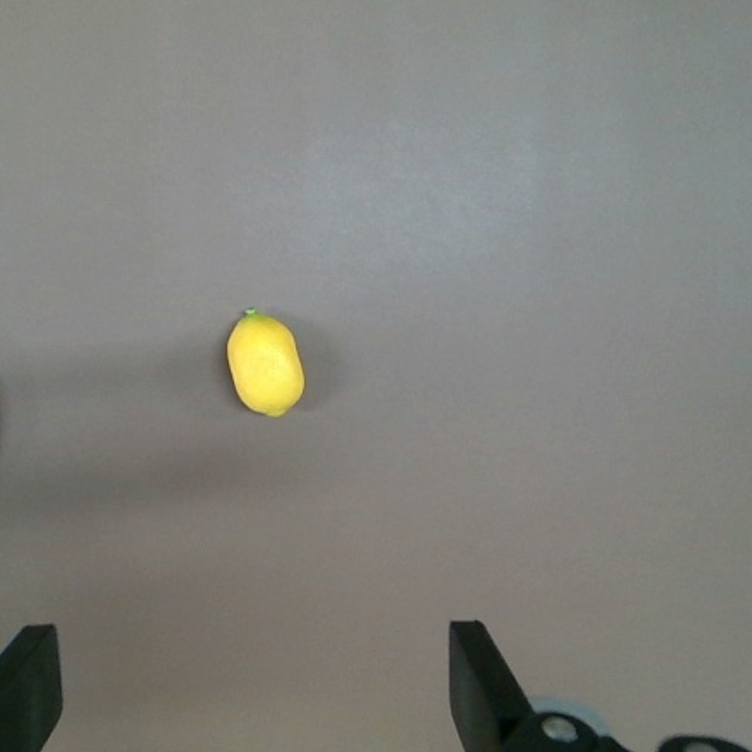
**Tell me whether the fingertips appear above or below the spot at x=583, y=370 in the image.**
In the image, the fingertips are below the spot at x=583, y=370.

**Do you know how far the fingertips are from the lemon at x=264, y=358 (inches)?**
I'd put it at 15.5 in.

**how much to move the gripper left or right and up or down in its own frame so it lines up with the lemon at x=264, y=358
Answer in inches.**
Shift 0.6 in left and 1.6 in up.

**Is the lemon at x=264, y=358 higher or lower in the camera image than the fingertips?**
The lemon at x=264, y=358 is higher in the camera image.

